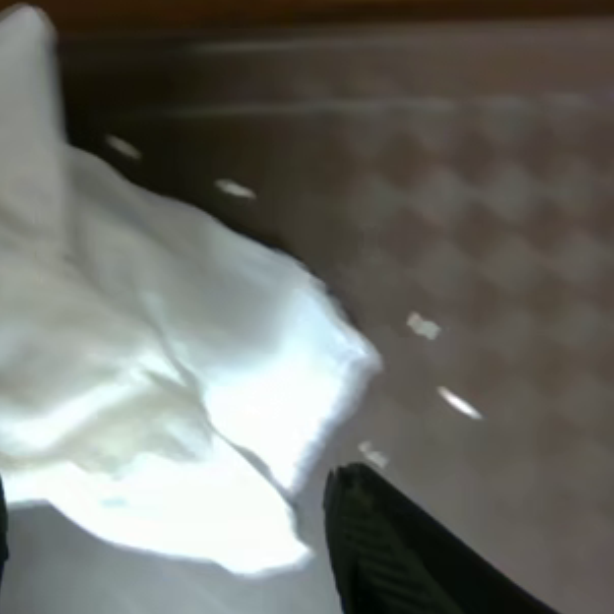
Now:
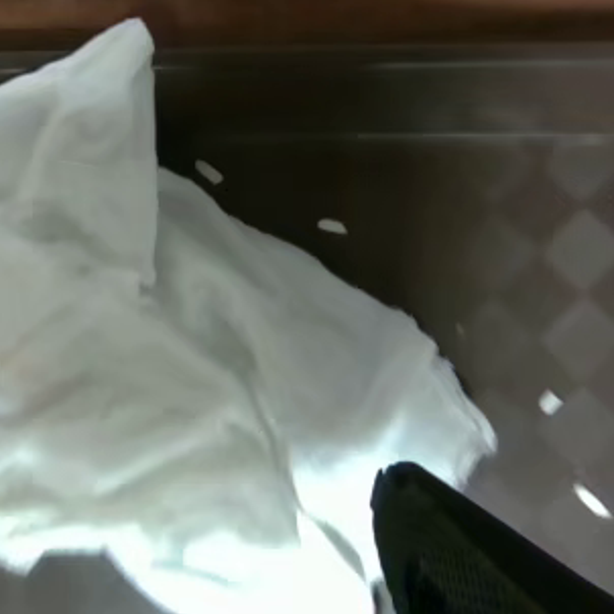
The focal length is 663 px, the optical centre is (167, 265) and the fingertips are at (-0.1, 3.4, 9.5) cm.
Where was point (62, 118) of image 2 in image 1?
out of view
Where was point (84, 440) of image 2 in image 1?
[20, 403]
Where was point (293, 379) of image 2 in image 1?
[205, 324]
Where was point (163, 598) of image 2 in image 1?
[106, 533]
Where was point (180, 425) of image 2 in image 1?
[107, 380]
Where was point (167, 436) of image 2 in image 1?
[96, 391]
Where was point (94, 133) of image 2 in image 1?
[2, 114]
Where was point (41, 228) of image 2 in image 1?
out of view
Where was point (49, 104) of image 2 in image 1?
out of view
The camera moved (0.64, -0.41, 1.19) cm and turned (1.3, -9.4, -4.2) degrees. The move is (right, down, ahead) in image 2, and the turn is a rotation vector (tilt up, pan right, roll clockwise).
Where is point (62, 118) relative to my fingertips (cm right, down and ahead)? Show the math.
Match in image 1: out of view, so can't triangulate
Depth ≈ 11.9 cm
Right of the camera = (x - centre x) · depth / focal length = (62 - 167) · 11.9 / 663 = -1.9 cm
Down from the camera = (y - centre y) · depth / focal length = (118 - 265) · 11.9 / 663 = -2.6 cm
Offset = (right, down, depth) - fingertips = (-1.9, -2.6, 11.9) - (-0.1, 3.4, 9.5) = (-1.8, -6.0, 2.4) cm
Is that point where the fingertips would close? no
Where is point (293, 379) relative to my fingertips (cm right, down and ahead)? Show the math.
Match in image 1: (205, 324)
Lens distortion: small
Without the rotation = (205, 324) rotated by (-1.3, 9.4, 4.2) degrees = (311, 347)
Disparity in y = 347 - 379 = -32 px
Pixels from centre = 347 - 265 = 82 px
Depth = (focal length · move down - pixels from centre · move ahead) / disparity = (663 · (-0.41) - 82 · 1.19) / (-32) = (-271.83 - 97.58) / (-32) = -369.41 / (-32) = 11.5 cm
Right of the camera = (x - centre x) · depth / focal length = (293 - 167) · 11.5 / 663 = 2.2 cm
Down from the camera = (y - centre y) · depth / focal length = (379 - 265) · 11.5 / 663 = 2.0 cm
Offset = (right, down, depth) - fingertips = (2.2, 2.0, 11.5) - (-0.1, 3.4, 9.5) = (2.3, -1.4, 2.0) cm
Is that point where the fingertips would close? no
